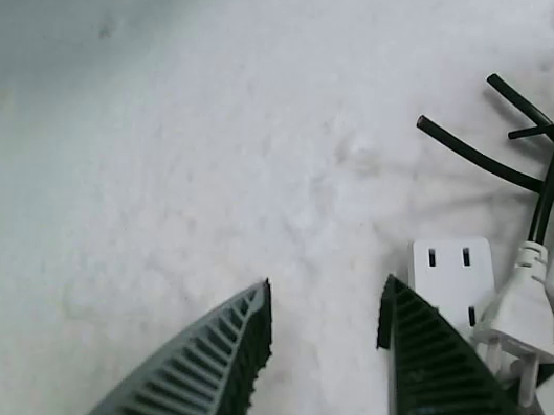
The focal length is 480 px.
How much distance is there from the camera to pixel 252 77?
9.14 inches

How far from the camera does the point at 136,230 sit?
21.1cm

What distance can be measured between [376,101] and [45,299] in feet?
0.545

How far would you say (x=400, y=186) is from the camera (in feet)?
0.618

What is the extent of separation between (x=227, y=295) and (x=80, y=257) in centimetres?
7.2

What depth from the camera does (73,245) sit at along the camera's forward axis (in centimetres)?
21.6

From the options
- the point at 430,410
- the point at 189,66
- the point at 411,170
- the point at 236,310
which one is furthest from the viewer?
the point at 189,66

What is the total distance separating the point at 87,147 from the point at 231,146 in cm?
7.8

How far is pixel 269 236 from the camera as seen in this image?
0.194 meters

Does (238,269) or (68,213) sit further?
(68,213)

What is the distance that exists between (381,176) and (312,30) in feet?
0.294

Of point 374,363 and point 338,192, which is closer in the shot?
point 374,363

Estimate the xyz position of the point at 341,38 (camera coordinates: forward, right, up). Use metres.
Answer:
(0.228, 0.031, 0.082)

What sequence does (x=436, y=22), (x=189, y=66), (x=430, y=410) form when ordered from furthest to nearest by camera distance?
(x=189, y=66), (x=436, y=22), (x=430, y=410)

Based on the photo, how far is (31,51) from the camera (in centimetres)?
28.7

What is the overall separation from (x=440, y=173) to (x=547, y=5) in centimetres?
9.4

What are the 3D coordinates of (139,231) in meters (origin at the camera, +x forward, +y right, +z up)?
(0.210, -0.060, -0.010)

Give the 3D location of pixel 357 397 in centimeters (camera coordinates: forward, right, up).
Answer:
(16.1, 2.7, -6.4)

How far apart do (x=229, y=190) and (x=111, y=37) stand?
0.135m

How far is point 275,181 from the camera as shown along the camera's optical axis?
20.4 cm

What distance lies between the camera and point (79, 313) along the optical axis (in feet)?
0.657

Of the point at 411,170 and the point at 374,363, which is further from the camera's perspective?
the point at 411,170

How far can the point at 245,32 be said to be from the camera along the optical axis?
9.69 inches
